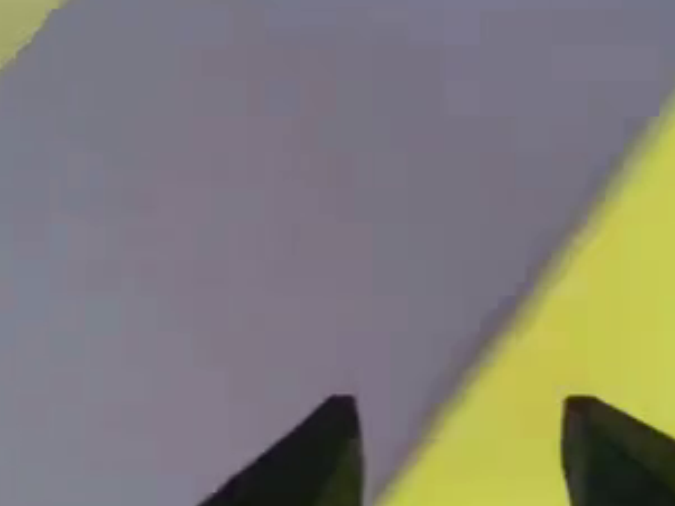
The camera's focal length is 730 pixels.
1. camera to the spot at (x=75, y=397) distance pls
7.9 inches.
2. How far is the spot at (x=570, y=242) located from the spot at (x=481, y=339)?
1.3 inches.
3. Tell me how far into the scene the spot at (x=557, y=122) sits, measured from the camera.
7.2 inches.
4. what depth is the spot at (x=333, y=267) at
7.5 inches.
5. I'm checking: the spot at (x=481, y=339) further than 10 inches from the camera? Reply YES or NO.
NO.
6. From the camera's point of view, is the spot at (x=570, y=242) or the spot at (x=88, y=70) farther away?
The spot at (x=88, y=70).
